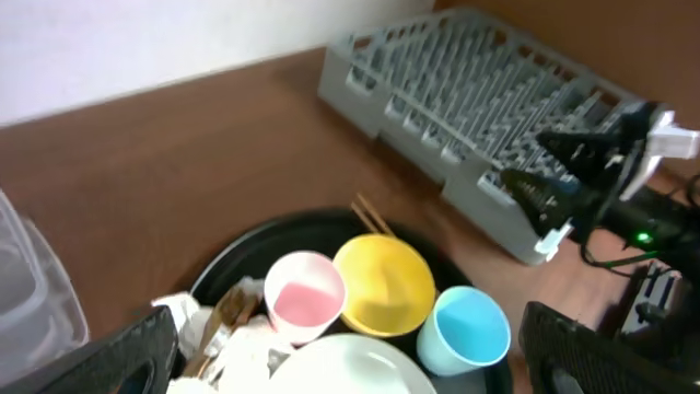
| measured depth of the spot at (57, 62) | 484 mm |
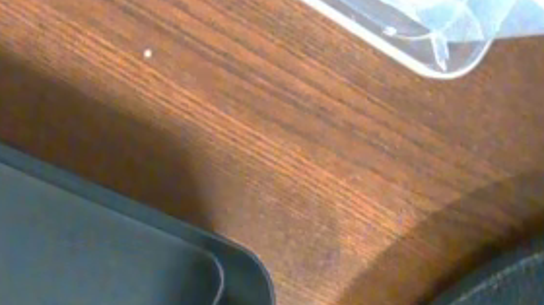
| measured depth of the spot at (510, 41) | 306 mm |
